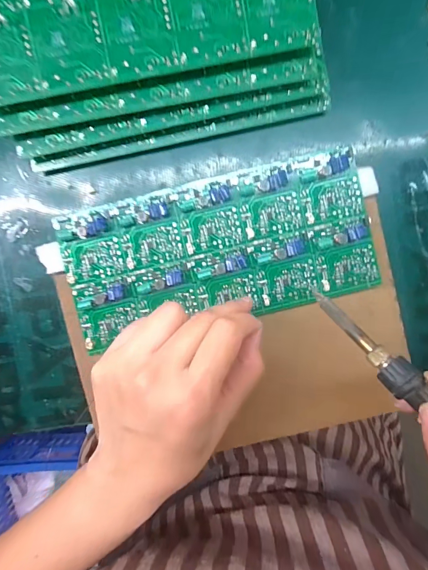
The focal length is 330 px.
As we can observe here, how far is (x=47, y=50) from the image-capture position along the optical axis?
20.8 centimetres

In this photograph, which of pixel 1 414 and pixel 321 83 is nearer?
pixel 321 83

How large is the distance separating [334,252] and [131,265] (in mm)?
152

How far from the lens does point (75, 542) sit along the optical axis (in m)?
0.202

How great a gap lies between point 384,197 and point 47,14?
0.265 m

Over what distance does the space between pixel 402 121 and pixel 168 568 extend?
1.081 ft

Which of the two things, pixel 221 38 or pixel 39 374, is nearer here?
pixel 221 38

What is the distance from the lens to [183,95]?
0.219 meters

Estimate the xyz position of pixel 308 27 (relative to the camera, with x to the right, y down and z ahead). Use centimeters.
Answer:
(6.0, -16.5, 19.9)

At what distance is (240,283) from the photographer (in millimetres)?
246

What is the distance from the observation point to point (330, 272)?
9.57 inches

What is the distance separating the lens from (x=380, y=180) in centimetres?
24.8

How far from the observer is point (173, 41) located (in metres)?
0.204

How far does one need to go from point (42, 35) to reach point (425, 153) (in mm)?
281

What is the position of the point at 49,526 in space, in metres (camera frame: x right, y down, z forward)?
(-0.100, 0.147, 0.212)

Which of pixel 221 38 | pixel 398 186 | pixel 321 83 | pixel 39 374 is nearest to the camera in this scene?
pixel 221 38

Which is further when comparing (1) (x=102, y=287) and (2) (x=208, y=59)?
(1) (x=102, y=287)

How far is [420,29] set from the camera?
0.230 meters

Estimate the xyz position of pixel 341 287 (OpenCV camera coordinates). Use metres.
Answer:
(0.097, 0.001, 0.244)

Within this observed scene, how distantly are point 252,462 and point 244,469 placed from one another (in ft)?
0.033

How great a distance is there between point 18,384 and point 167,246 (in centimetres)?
16.7

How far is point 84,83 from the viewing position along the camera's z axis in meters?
0.211

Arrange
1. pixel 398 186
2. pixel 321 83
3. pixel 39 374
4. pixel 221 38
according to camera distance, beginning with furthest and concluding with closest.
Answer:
1. pixel 39 374
2. pixel 398 186
3. pixel 321 83
4. pixel 221 38
